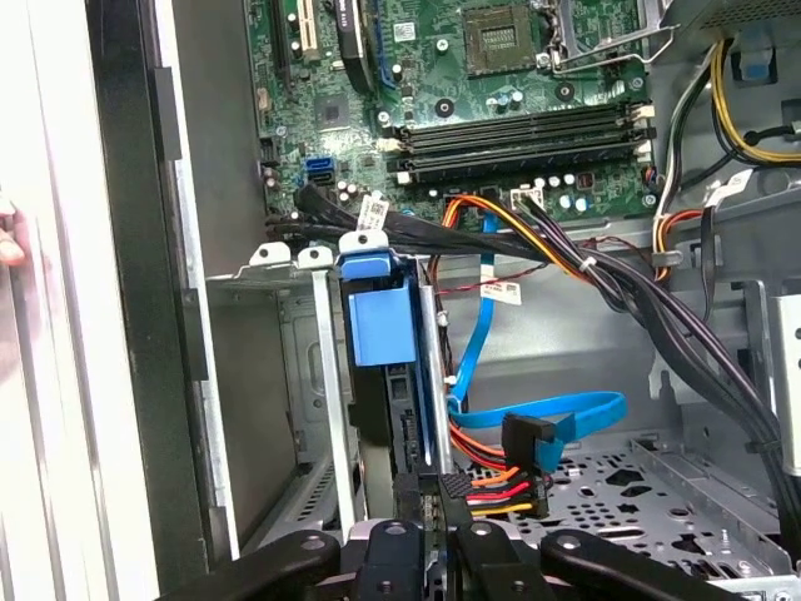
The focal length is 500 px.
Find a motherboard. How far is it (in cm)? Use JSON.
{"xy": [418, 100], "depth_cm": 31.1}
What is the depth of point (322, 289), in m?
0.179
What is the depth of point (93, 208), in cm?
34.7
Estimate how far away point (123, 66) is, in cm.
16.2
